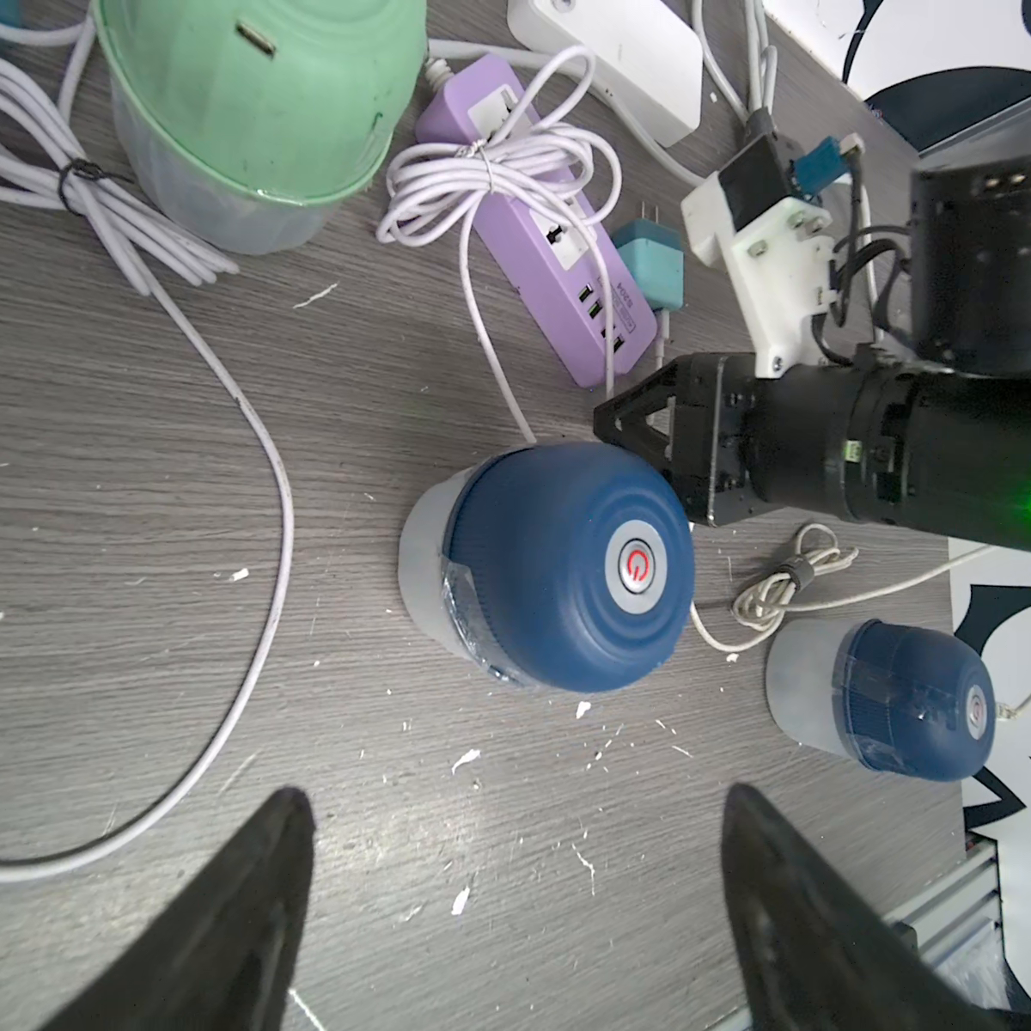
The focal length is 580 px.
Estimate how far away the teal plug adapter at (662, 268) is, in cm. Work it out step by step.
Real size ≈ 5.4 cm
Opposite edges: (634, 220), (683, 303)
Apparent size = √((683 - 634)² + (303 - 220)²) = 96 px
Depth = focal length · real size / apparent size = 580 · 5.4 / 96 = 32.6 cm
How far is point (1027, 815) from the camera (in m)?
0.606
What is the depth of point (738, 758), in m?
0.396
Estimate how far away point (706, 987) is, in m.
0.359
